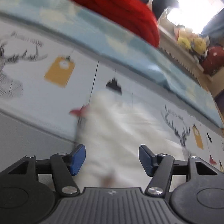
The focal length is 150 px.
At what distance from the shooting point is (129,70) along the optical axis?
59.3 centimetres

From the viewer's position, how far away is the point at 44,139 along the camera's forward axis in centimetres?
24.6

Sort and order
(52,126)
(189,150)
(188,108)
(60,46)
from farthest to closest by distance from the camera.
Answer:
(188,108), (189,150), (60,46), (52,126)

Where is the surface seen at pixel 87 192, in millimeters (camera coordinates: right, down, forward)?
(-11, 36, 58)

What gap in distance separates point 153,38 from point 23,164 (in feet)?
2.704

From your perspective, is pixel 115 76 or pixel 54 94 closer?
pixel 54 94

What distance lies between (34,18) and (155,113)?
591 mm

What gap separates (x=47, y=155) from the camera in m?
0.231

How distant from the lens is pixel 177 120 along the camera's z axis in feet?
1.862

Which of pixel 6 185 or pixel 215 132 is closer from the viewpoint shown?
pixel 6 185

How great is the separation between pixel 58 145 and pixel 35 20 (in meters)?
0.482

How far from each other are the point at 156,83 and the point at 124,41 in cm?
26.6

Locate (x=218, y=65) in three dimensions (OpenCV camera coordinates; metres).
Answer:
(1.164, -0.513, 1.226)

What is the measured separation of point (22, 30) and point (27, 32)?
0.076 feet

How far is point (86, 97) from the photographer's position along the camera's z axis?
0.369 meters

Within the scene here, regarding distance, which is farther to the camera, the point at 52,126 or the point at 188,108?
the point at 188,108

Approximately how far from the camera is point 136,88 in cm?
53.8

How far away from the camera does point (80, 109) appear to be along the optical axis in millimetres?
336

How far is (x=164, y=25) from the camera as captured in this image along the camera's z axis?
1282 mm

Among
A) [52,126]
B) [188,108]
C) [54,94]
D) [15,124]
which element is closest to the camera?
[15,124]

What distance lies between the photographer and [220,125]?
92.0 centimetres

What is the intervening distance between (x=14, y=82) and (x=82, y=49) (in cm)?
30.2

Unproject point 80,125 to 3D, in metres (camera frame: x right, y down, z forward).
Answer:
(-0.067, 0.030, 0.310)
